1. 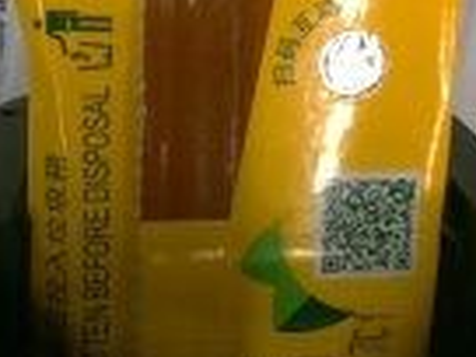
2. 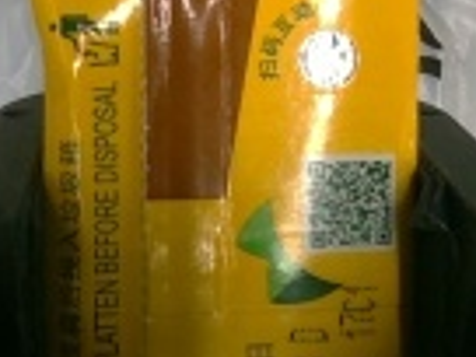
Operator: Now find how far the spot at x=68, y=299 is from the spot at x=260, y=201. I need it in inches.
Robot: The distance from the spot at x=260, y=201 to the spot at x=68, y=299 is 1 inch.
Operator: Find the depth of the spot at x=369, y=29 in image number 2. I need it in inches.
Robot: The camera's distance to the spot at x=369, y=29 in image number 2 comes out to 3 inches.
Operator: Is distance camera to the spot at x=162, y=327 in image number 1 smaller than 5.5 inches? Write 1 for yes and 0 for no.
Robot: 1
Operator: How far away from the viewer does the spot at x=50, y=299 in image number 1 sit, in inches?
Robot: The camera sees the spot at x=50, y=299 in image number 1 at a depth of 3 inches.
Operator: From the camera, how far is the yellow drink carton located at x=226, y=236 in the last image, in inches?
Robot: The estimated depth of the yellow drink carton located at x=226, y=236 in the last image from the camera is 3 inches.
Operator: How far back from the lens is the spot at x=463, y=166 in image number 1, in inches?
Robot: The spot at x=463, y=166 in image number 1 lies at roughly 3 inches from the camera.
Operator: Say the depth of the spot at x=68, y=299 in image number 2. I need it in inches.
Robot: The spot at x=68, y=299 in image number 2 lies at roughly 3 inches from the camera.
